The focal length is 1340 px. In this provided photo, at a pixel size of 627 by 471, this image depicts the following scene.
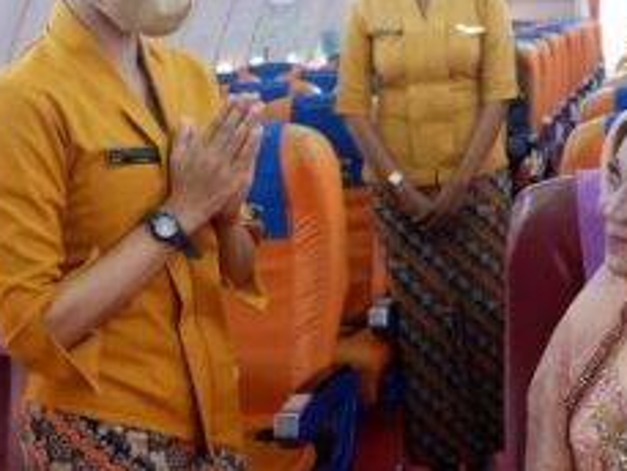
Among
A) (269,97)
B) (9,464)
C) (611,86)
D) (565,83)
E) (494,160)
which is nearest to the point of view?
(9,464)

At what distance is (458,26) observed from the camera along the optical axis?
4.22 m

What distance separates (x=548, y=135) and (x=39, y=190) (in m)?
7.65

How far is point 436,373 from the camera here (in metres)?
4.36

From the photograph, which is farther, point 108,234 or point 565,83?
point 565,83

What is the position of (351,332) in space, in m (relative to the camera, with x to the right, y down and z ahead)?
(0.14, 0.34, 4.70)

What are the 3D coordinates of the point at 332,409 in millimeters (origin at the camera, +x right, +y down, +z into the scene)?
(53, 457, 3530)

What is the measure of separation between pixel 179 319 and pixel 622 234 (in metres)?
0.71

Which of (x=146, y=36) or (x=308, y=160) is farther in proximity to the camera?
(x=308, y=160)

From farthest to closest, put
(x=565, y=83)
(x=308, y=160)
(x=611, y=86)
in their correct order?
(x=565, y=83), (x=611, y=86), (x=308, y=160)

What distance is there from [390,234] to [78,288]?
247cm

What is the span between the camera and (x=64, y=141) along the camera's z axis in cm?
200

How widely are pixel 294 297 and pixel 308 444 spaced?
439mm

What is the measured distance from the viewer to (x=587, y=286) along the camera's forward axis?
92.0 inches

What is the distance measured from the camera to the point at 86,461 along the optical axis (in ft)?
6.88

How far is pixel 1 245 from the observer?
6.45 feet

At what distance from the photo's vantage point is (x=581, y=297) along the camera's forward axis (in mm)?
2299

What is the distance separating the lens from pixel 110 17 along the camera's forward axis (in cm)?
206

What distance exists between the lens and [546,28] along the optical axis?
15.2m

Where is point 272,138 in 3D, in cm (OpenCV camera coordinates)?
(-11, -27, 371)

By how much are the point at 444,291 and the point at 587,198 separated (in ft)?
6.12

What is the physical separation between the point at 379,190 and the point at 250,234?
6.39 feet

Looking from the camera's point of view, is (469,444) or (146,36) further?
(469,444)
